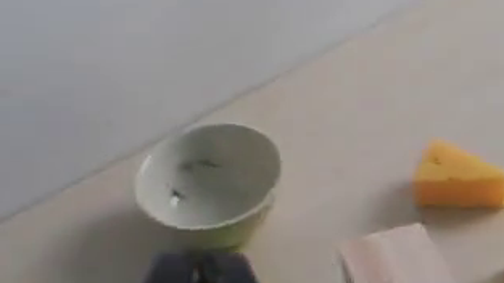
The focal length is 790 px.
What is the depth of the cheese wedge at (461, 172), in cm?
63.8
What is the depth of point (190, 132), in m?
0.703
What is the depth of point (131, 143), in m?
0.774
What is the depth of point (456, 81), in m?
0.761
